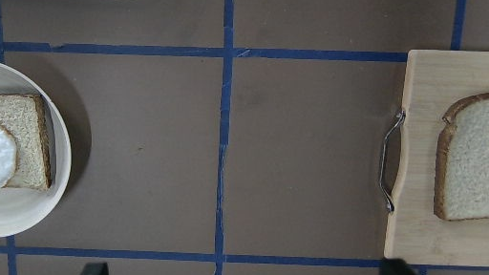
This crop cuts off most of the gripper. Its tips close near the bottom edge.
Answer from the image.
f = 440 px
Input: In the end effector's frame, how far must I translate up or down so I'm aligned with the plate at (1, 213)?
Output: down by 3.8 in
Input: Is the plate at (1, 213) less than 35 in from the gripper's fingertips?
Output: yes
